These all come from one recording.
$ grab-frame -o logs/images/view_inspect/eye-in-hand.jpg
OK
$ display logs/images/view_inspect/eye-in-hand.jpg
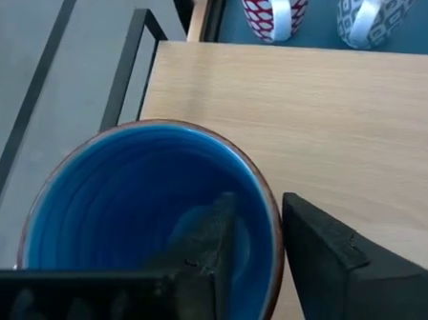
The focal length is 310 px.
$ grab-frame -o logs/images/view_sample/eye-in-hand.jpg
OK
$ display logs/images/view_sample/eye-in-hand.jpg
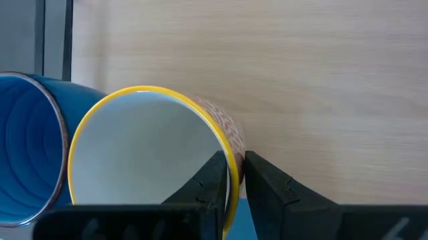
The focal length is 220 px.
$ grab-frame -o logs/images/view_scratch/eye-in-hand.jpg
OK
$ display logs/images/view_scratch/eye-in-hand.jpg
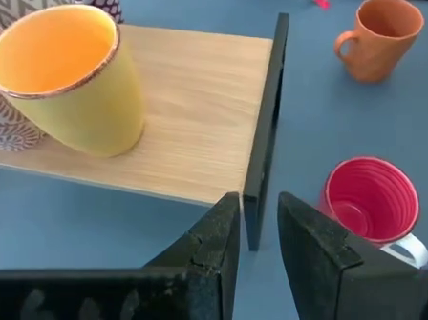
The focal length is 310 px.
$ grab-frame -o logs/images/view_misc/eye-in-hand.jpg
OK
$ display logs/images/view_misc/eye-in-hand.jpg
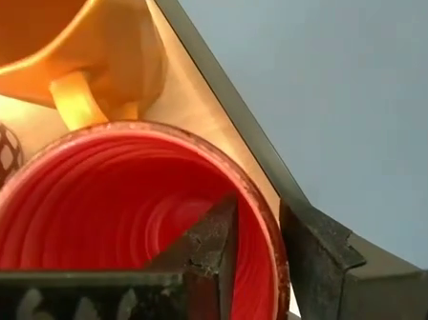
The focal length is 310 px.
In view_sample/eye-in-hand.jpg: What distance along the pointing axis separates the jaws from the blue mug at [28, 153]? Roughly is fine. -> Approximately 42 mm
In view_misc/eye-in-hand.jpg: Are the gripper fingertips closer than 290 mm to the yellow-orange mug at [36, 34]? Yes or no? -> Yes
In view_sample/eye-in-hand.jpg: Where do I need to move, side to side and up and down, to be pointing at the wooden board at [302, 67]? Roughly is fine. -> Right: 60 mm, up: 37 mm
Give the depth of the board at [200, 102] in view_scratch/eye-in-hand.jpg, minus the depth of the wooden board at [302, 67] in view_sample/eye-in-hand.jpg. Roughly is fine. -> 123 mm
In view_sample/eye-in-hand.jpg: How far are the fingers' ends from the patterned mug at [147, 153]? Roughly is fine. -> Approximately 59 mm
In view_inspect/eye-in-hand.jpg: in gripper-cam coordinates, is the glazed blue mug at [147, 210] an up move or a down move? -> Down
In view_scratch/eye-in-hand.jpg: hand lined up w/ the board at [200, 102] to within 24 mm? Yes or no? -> No
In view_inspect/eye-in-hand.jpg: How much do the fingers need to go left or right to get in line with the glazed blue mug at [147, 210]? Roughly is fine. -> Left: 47 mm
